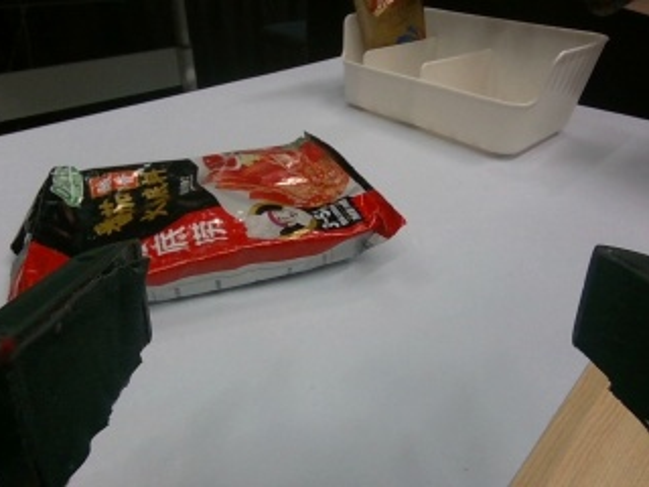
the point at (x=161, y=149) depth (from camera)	40.5 cm
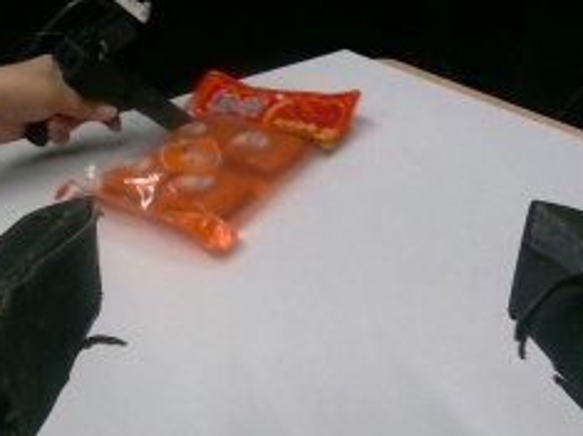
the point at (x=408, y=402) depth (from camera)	28.0 cm
